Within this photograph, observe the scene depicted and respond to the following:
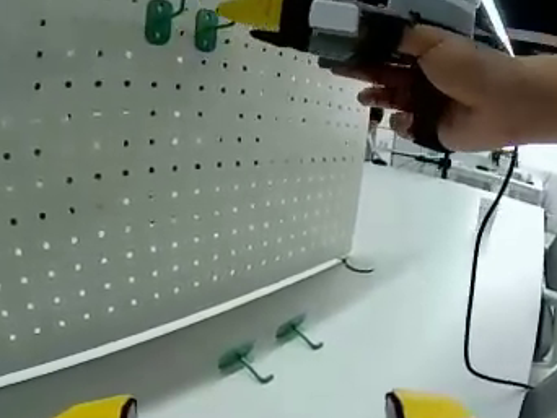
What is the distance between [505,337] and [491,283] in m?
0.187

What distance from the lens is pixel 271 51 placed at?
0.362 m

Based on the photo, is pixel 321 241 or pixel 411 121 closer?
pixel 411 121

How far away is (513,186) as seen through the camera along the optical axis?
2.869 metres

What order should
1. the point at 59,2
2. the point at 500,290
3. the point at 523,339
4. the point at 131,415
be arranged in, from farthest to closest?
the point at 500,290, the point at 523,339, the point at 59,2, the point at 131,415

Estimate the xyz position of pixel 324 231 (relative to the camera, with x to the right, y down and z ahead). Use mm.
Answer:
(72, 35, 530)

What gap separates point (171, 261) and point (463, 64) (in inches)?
12.24

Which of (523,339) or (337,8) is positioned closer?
(337,8)

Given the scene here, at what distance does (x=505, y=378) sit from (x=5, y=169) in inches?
20.84

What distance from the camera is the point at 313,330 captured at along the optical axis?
1.258 feet

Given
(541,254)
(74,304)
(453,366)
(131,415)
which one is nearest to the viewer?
(131,415)

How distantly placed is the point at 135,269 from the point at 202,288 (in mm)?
92

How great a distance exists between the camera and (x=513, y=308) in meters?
0.458

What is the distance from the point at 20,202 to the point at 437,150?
1.092ft

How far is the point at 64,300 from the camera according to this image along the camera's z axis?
0.841ft

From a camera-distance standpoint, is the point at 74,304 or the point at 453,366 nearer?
the point at 74,304

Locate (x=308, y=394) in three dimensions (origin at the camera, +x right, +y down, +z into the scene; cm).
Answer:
(3.0, 16.9, 28.2)

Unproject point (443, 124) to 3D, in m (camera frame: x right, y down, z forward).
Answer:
(0.124, -0.065, 0.233)

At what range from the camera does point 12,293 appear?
0.218 meters

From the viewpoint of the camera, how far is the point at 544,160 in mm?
4096

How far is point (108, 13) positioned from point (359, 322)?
42.8cm

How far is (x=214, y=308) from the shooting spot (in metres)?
0.396

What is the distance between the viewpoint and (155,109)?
11.18 inches
